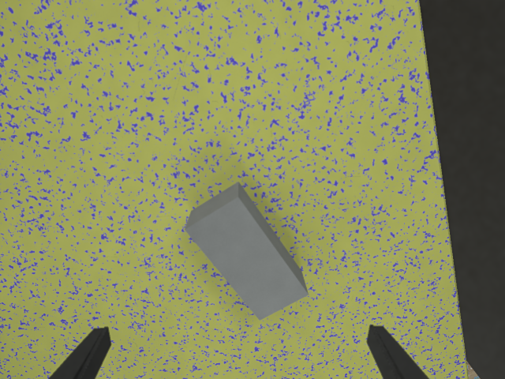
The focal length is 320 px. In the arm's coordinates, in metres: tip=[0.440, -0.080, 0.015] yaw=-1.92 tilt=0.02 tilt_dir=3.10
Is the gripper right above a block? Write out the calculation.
Block: pixel (246, 251)
Going straight down, the gripper lands at: (240, 258)
Offset right in the picture ≈ 0.004 m
Offset up in the picture ≈ 0.005 m
Picture right, in the arm's axes = (cos(yaw), sin(yaw)) = (cos(-1.92), sin(-1.92)) = (-0.342, -0.940)
Picture up, in the arm's axes = (-sin(yaw), cos(yaw)) = (0.940, -0.342)
Move = offset right × picture right + offset up × picture up = 0.004 × (-0.342, -0.940) + 0.005 × (0.940, -0.342) = (0.003, -0.005) m
New position = tip + move = (0.440, -0.080) + (0.003, -0.005) = (0.443, -0.085) m
Distance to move = √(0.003² + (-0.005)²) = 0.006 m
Lined up (within 0.02 m)? 0.006 < 0.02, so yes
